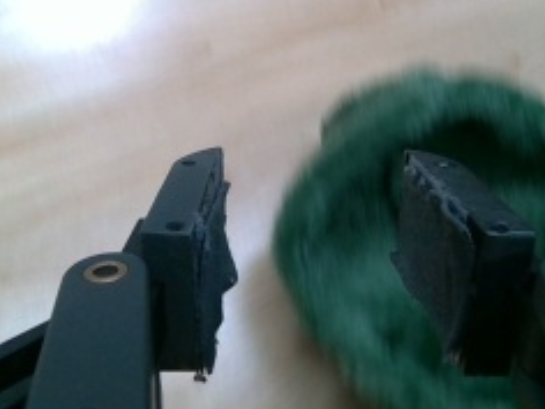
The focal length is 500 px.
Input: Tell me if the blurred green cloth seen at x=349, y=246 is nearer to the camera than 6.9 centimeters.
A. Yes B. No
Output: B. No
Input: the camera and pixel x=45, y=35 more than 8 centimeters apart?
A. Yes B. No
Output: A. Yes
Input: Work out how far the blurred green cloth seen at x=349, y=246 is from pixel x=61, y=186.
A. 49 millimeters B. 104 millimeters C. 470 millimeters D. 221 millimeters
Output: B. 104 millimeters
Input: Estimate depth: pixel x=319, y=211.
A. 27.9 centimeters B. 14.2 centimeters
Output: B. 14.2 centimeters
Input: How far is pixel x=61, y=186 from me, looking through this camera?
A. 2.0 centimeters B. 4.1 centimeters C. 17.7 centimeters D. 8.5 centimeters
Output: C. 17.7 centimeters
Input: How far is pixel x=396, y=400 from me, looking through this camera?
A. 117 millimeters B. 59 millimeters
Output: A. 117 millimeters
